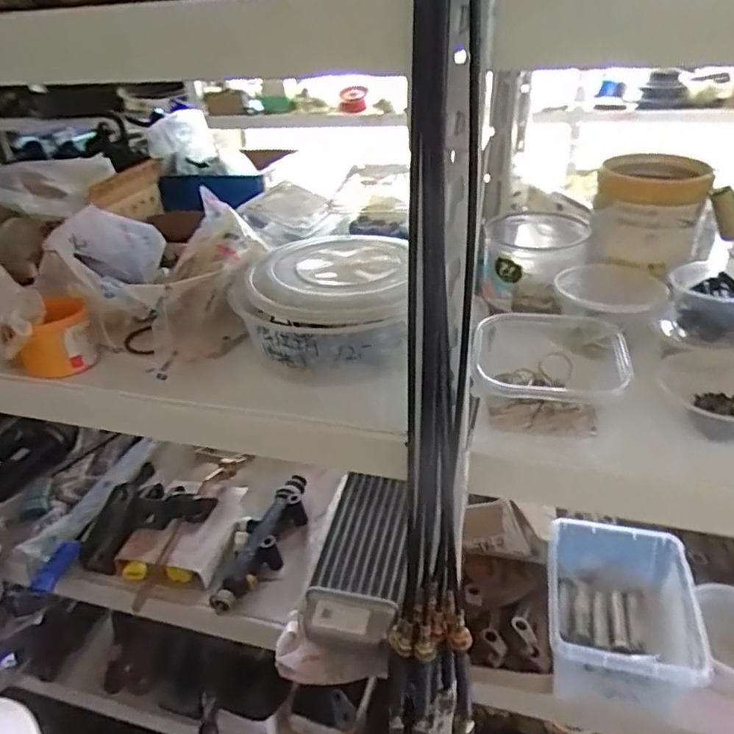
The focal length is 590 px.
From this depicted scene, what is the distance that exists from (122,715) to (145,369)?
30.70 inches

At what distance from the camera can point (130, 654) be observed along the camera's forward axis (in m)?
1.117

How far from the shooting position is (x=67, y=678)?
3.599 ft

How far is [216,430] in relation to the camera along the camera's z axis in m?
0.617

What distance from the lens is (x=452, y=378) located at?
19.81 inches

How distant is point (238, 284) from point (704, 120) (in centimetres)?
167.4

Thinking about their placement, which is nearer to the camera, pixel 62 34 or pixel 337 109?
pixel 62 34

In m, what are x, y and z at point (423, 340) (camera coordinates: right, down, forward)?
(0.046, -0.021, 0.483)

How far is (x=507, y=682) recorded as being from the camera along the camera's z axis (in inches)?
27.78

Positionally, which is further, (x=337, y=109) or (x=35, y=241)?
(x=337, y=109)

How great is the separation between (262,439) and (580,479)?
31.2cm

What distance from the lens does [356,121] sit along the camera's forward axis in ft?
6.960

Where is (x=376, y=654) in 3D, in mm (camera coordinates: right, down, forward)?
(12, 347, 709)

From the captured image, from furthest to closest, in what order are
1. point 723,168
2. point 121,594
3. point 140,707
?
point 723,168, point 140,707, point 121,594

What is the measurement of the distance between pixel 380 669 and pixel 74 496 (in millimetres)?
589

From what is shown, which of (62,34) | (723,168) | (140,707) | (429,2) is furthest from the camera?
(723,168)

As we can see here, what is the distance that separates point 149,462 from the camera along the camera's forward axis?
1066mm

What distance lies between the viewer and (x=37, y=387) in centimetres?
66.2

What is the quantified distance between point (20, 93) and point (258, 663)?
1692 millimetres

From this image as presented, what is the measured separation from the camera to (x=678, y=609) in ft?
2.330

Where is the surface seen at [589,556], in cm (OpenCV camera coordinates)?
(31.6, 26.9, 83.7)

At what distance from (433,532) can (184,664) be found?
738mm
